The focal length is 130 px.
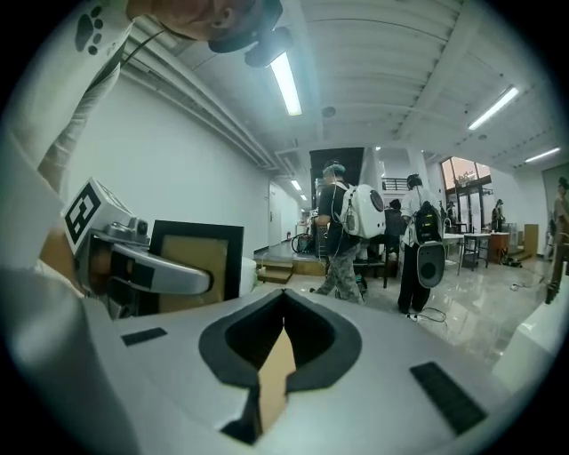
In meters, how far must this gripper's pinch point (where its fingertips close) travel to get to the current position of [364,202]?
0.954

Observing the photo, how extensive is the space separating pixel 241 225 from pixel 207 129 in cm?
180.9

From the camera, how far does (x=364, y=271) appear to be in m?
2.195

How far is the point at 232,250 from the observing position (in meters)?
0.130

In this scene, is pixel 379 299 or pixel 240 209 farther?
pixel 240 209

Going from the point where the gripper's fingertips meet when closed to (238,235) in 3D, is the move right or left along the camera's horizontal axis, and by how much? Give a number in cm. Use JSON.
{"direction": "left", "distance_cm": 3.9}

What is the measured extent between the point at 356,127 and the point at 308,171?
77.45 inches

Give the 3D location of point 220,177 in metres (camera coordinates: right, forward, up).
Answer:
(-1.045, 2.051, 0.807)

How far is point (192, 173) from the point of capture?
1.528 meters

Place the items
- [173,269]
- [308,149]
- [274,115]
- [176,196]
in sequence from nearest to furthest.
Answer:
[173,269] < [176,196] < [274,115] < [308,149]

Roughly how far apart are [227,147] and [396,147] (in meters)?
3.368

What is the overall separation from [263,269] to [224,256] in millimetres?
2325

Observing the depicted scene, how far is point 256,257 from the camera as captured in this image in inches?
115.59

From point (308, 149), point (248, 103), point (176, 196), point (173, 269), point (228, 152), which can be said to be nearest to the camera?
point (173, 269)

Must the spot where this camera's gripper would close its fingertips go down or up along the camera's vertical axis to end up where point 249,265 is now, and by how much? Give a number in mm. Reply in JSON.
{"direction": "down", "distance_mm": 483}

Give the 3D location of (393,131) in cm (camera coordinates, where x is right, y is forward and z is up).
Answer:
(217.7, 187.6, 187.5)

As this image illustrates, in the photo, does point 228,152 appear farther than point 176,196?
Yes

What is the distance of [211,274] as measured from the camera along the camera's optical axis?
119 millimetres

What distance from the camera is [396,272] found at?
193.4cm

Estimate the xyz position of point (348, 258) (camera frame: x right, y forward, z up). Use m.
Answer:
(0.520, 0.988, -0.260)

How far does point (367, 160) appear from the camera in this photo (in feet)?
8.764

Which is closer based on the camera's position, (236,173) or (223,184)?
(223,184)

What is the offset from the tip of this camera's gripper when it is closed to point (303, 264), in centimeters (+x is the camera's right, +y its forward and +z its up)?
(39.2, 239.1, -69.4)

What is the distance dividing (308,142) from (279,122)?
88.8cm

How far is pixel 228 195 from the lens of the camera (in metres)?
2.238

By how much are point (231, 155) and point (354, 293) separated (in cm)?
276.6

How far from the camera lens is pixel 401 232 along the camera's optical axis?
6.959 feet
